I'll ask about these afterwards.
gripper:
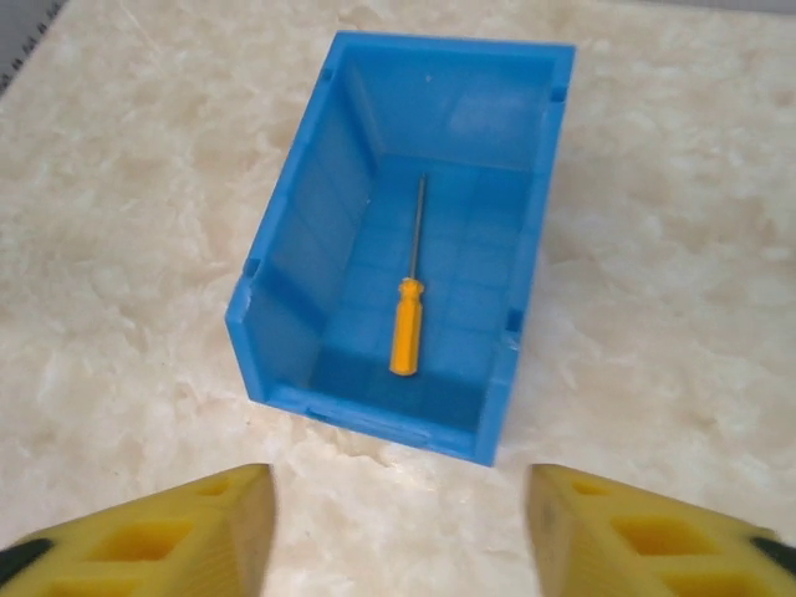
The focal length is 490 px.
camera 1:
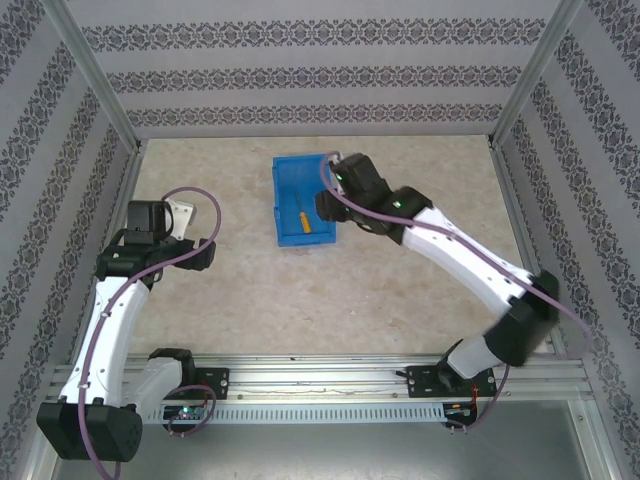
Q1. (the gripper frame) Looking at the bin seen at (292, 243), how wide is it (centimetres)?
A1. 15.2 cm

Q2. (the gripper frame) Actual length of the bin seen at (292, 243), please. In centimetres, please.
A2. 24.5 cm

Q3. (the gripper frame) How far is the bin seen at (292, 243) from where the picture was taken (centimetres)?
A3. 29.7 cm

